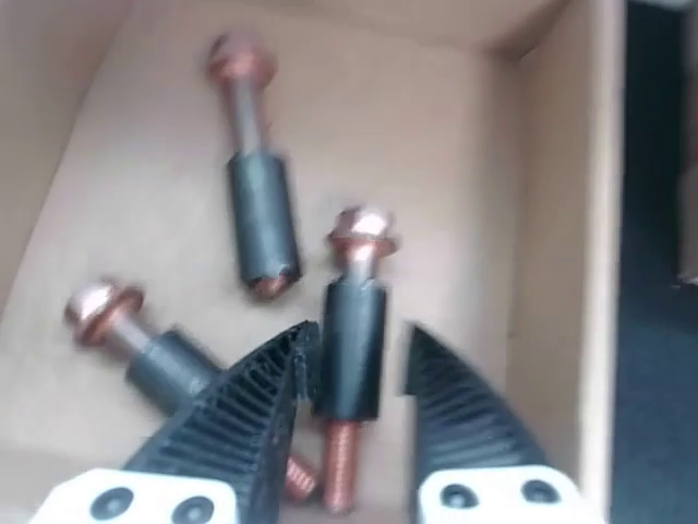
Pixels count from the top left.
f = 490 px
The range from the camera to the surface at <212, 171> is 0.157 metres.
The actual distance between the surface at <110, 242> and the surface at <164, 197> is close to 0.021 metres.
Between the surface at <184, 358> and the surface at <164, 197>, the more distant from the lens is the surface at <164, 197>.
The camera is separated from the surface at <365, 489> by 0.139 metres.
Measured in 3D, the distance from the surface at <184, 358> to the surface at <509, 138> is 0.125 metres.
